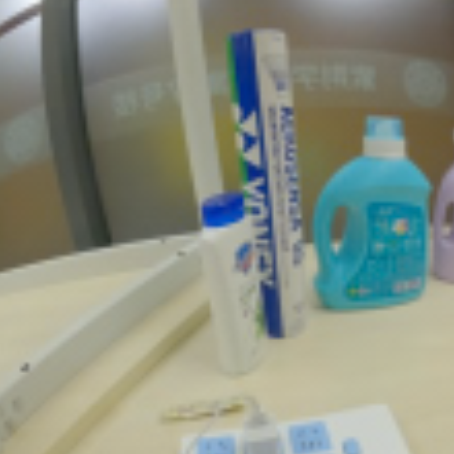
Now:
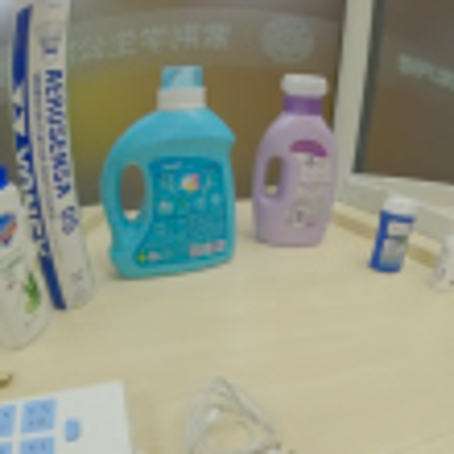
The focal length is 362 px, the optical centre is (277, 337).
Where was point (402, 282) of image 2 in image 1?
out of view
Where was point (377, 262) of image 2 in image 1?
out of view
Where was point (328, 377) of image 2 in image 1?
out of view
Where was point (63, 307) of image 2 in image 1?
[281, 335]
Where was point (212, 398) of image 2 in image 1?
[449, 417]
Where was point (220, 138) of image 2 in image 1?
[421, 187]
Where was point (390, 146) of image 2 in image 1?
out of view
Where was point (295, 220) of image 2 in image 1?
out of view
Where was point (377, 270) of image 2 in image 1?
out of view
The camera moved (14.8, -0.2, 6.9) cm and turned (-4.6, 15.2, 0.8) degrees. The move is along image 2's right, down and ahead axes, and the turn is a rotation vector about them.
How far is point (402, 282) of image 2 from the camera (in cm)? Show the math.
In image 1: out of view, so can't triangulate
Estimated depth ≈ 52.1 cm
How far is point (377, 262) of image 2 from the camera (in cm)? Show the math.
In image 1: out of view, so can't triangulate
Estimated depth ≈ 52.9 cm
